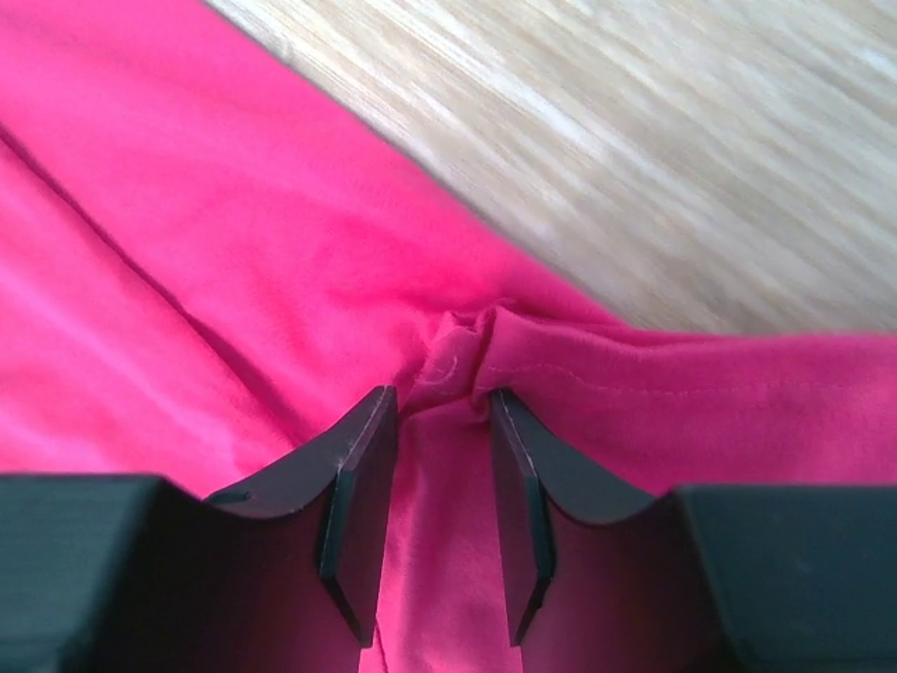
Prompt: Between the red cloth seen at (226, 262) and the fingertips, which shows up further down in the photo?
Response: The fingertips

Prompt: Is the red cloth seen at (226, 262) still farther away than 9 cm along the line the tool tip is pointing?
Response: No

